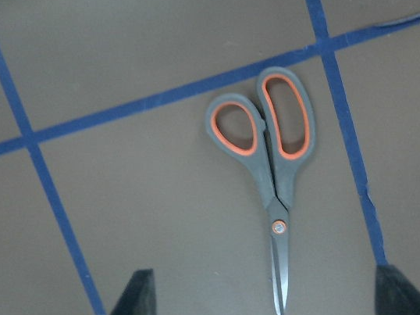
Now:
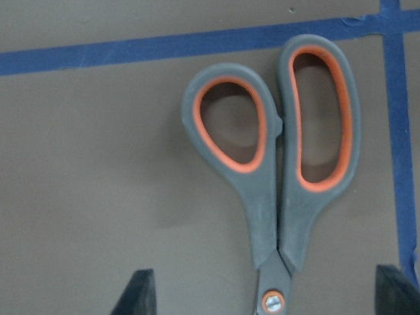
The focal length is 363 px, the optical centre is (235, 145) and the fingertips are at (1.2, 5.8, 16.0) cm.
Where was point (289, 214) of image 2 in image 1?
[278, 175]
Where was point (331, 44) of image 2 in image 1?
[286, 70]
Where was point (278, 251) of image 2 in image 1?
[277, 197]
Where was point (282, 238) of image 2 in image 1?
[277, 189]
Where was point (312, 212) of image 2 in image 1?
[292, 172]
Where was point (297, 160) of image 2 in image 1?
[277, 142]
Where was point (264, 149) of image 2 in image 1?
[256, 140]
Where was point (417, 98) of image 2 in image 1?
[351, 89]
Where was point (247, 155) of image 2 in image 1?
[249, 144]
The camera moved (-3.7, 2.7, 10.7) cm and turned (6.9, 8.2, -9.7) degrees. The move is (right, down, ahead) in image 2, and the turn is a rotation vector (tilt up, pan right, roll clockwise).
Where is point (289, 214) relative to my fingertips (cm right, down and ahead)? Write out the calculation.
Match in image 1: (278, 175)
Lens distortion: small
Without the rotation = (278, 175) rotated by (-6.9, -8.2, 9.7) degrees = (217, 222)
Disparity in x = 217 - 289 = -72 px
Pixels from centre = 217 - 235 = -18 px
Depth = (focal length · move right - pixels from centre · move ahead) / disparity = (363 · (-3.7) - (-18) · 10.7) / (-72) = (-1343.1 - (-192.6)) / (-72) = -1150.5 / (-72) = 16.0 cm
Right of the camera = (x - centre x) · depth / focal length = (289 - 235) · 16.0 / 363 = 2.4 cm
Down from the camera = (y - centre y) · depth / focal length = (214 - 145) · 16.0 / 363 = 3.0 cm
Offset = (right, down, depth) - fingertips = (2.4, 3.0, 16.0) - (1.2, 5.8, 16.0) = (1.2, -2.8, 0.0) cm
Would the fingertips close on that exact spot? no
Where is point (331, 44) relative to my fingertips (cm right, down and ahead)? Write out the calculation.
Match in image 1: (286, 70)
Lens distortion: small
Without the rotation = (286, 70) rotated by (-6.9, -8.2, 9.7) degrees = (241, 120)
Disparity in x = 241 - 331 = -90 px
Pixels from centre = 241 - 235 = 6 px
Depth = (focal length · move right - pixels from centre · move ahead) / disparity = (363 · (-3.7) - 6 · 10.7) / (-90) = (-1343.1 - 64.2) / (-90) = -1407.3 / (-90) = 15.6 cm
Right of the camera = (x - centre x) · depth / focal length = (331 - 235) · 15.6 / 363 = 4.1 cm
Down from the camera = (y - centre y) · depth / focal length = (44 - 145) · 15.6 / 363 = -4.3 cm
Offset = (right, down, depth) - fingertips = (4.1, -4.3, 15.6) - (1.2, 5.8, 16.0) = (2.9, -10.1, -0.4) cm
Would the fingertips close on that exact spot? no
